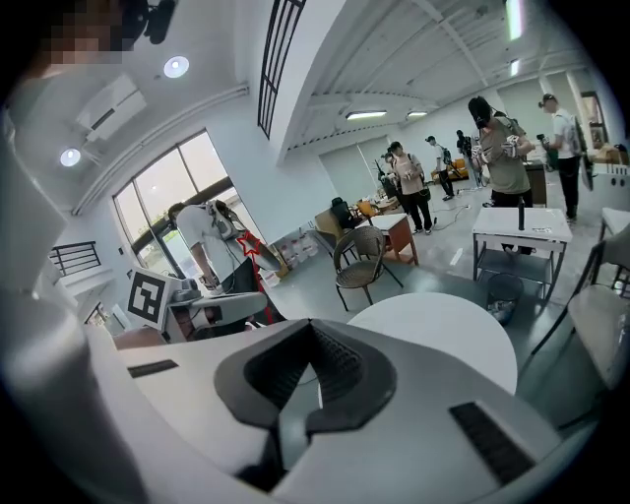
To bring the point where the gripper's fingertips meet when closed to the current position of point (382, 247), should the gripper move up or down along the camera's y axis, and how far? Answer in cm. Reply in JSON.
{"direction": "up", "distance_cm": 5.6}

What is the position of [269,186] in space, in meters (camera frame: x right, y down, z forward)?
(-1.147, -1.609, 3.660)

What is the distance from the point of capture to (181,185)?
310.4cm

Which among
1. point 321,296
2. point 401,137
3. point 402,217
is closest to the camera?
point 402,217

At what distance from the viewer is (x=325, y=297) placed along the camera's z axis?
202.7 centimetres

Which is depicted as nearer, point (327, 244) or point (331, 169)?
point (327, 244)

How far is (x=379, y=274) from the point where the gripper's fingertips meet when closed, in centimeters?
110.6

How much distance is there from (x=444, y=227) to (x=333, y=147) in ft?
12.346

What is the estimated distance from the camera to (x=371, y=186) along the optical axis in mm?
4870

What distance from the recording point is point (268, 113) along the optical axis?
2.537 meters

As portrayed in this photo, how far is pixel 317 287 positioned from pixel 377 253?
4.405 ft

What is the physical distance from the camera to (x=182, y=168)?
119.82 inches

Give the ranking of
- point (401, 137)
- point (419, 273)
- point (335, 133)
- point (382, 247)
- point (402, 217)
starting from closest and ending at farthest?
1. point (382, 247)
2. point (419, 273)
3. point (402, 217)
4. point (335, 133)
5. point (401, 137)

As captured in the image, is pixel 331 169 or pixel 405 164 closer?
pixel 405 164

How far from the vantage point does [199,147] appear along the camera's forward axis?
310.9 cm

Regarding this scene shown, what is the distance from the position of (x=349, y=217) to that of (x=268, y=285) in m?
2.879

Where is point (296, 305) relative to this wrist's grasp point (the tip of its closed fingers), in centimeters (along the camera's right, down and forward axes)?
(-23.6, 80.7, 202.3)

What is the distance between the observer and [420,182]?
210.1cm

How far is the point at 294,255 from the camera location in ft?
11.592

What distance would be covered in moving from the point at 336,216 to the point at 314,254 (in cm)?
131.9

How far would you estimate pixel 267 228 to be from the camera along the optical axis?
378.2 centimetres

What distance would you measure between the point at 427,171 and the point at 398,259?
519.2 centimetres

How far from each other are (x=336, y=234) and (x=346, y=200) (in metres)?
1.240

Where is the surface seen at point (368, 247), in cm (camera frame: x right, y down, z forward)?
(50.6, -0.4, 131.1)

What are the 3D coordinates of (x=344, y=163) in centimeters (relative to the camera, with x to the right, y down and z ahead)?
(100.3, -272.8, 441.2)

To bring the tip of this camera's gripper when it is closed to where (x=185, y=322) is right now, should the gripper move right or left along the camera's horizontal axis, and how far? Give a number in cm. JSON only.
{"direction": "left", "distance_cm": 15.7}

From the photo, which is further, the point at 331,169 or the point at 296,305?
the point at 331,169
